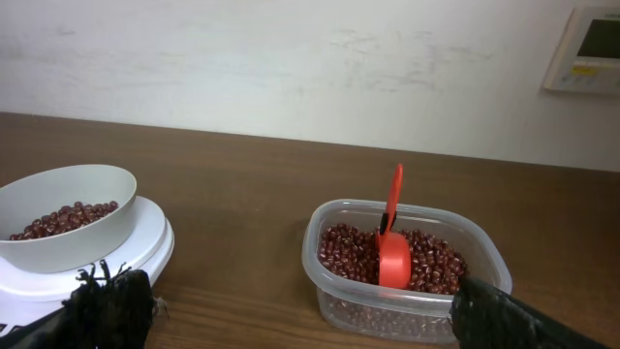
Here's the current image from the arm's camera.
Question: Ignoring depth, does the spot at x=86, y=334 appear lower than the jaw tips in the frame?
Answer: yes

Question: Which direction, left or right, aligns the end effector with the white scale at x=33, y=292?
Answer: left

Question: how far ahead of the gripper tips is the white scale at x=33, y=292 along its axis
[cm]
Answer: 11.1 cm

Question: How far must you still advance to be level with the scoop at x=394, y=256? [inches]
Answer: 5.6 in

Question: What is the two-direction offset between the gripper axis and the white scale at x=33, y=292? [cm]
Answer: left by 21.6 cm, then down by 11.5 cm

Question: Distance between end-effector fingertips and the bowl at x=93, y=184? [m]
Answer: 0.326 m

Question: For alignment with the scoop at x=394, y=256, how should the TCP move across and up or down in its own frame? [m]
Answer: right by 0.073 m, then down by 0.102 m

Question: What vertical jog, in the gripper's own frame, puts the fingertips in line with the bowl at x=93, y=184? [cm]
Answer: down by 7.6 cm

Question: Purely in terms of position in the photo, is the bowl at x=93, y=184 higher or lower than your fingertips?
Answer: higher

